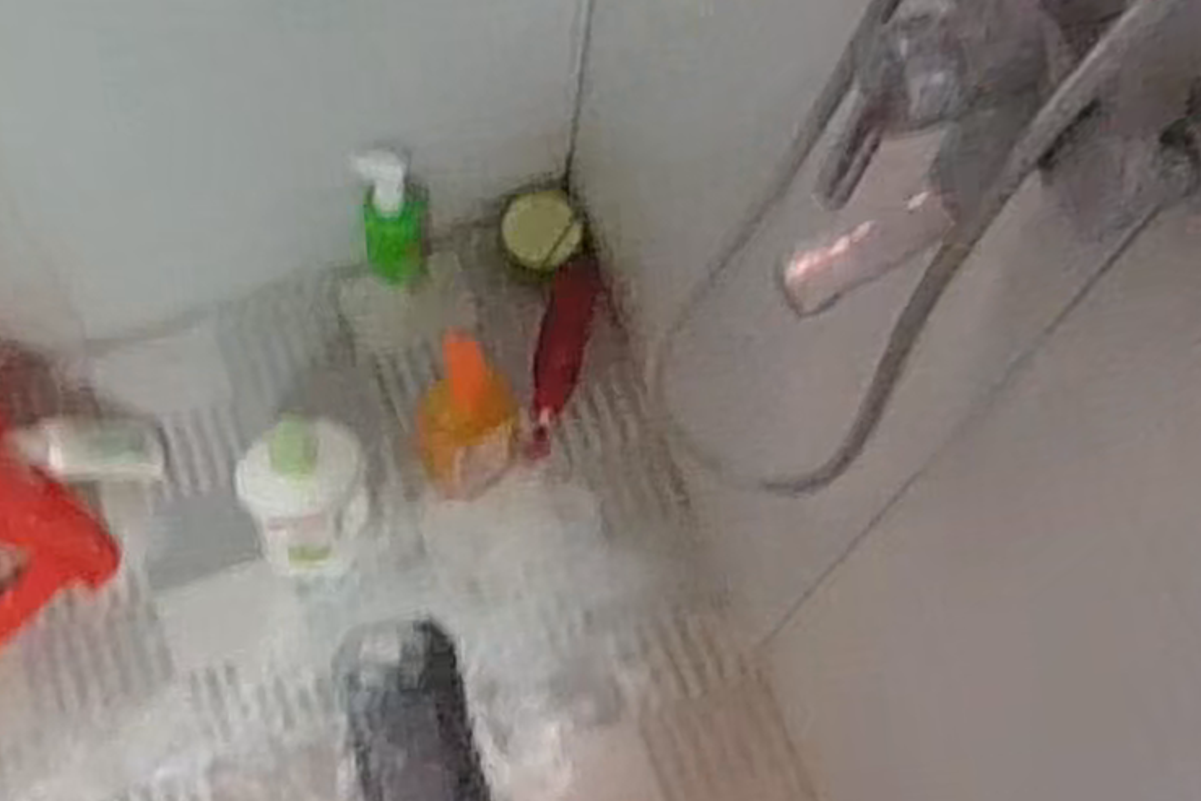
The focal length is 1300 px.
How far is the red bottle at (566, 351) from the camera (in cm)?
146.2
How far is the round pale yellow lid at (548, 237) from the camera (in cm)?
149.6
